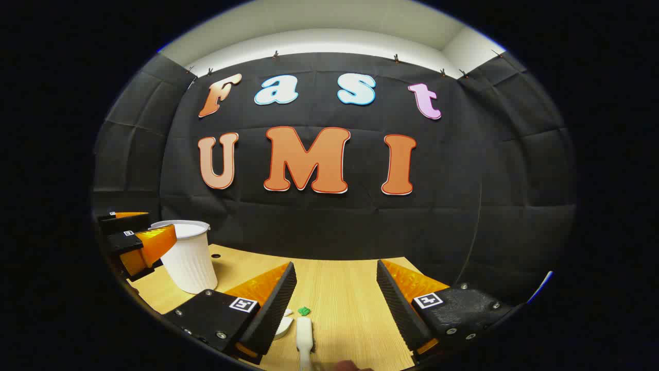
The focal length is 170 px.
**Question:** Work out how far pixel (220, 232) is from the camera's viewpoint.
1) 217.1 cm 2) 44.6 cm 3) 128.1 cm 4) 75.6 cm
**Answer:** 4

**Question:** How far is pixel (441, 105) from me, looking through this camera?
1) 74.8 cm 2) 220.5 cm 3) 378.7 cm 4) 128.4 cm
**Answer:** 1

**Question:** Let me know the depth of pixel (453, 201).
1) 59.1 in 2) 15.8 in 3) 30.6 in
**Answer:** 3

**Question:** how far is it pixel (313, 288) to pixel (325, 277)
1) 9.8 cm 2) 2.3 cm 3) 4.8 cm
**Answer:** 1

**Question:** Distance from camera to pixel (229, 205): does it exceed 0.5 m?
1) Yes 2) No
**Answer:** 1

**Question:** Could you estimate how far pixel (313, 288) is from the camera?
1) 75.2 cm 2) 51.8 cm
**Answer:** 2

